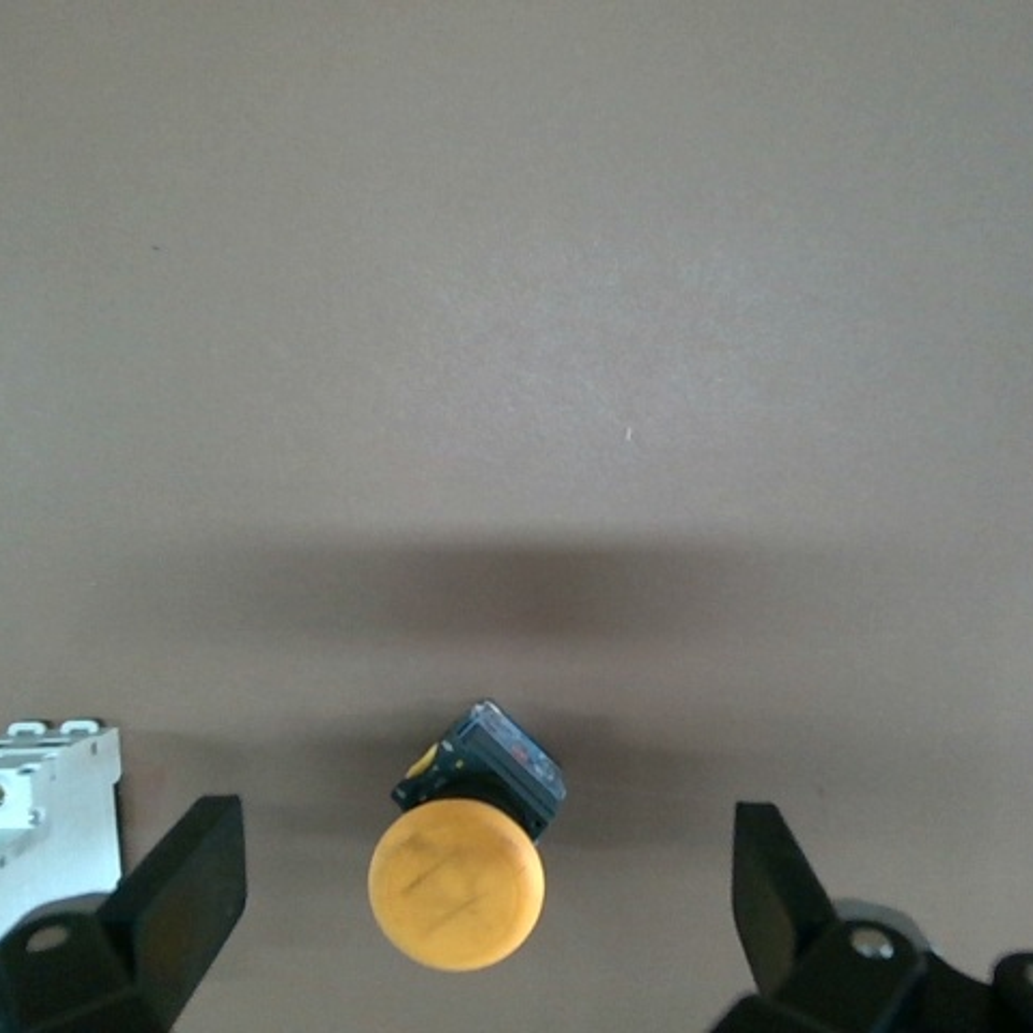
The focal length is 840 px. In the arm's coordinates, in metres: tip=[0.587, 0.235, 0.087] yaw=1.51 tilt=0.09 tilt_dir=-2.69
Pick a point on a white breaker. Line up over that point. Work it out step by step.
White breaker: at (9, 829)
Spot straight below the gripper: (528, 702)
Gap right in the image: about -0.136 m
Gap up in the image: about -0.023 m
Image right, in the arm's axes = (cos(yaw), sin(yaw)) = (cos(1.51), sin(1.51)) = (0.061, 0.998)
Image up, in the arm's axes = (-sin(yaw), cos(yaw)) = (-0.998, 0.061)
Move = gap right * image right + gap up * image up = -0.136 * (0.061, 0.998) + (-0.023) * (-0.998, 0.061) = (0.015, -0.137) m
Goal = tip + move = (0.587, 0.235) + (0.015, -0.137) = (0.602, 0.098) m
Length of the move = sqrt(0.015^2 + (-0.137)^2) = 0.138 m
Lined up before the move (within 0.02 m)? 0.138 >= 0.02, so no
